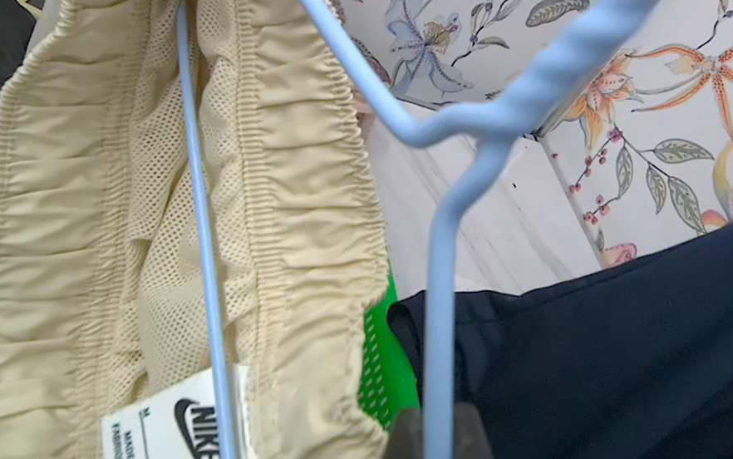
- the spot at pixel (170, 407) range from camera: 17.5 cm
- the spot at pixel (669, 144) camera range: 75.1 cm
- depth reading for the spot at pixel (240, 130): 16.7 cm
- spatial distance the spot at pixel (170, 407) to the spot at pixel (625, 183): 78.5 cm
